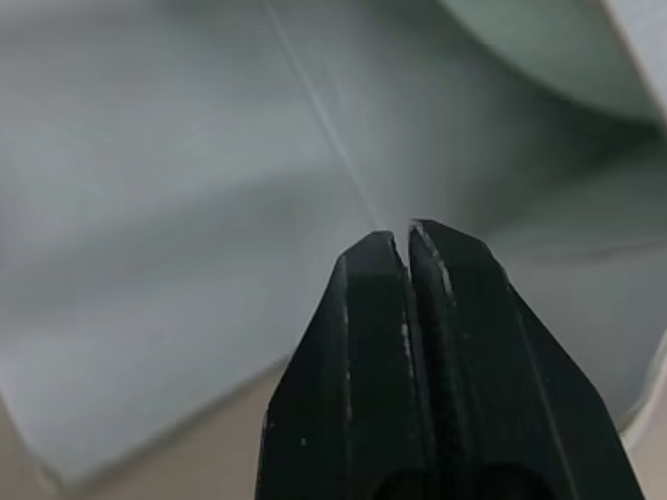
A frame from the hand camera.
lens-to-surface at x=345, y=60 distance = 0.158 m
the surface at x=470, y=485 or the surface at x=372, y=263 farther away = the surface at x=372, y=263
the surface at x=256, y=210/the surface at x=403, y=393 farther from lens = the surface at x=256, y=210
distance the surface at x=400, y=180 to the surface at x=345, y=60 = 0.031 m
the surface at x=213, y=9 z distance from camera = 0.150 m
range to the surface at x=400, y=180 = 0.158 m
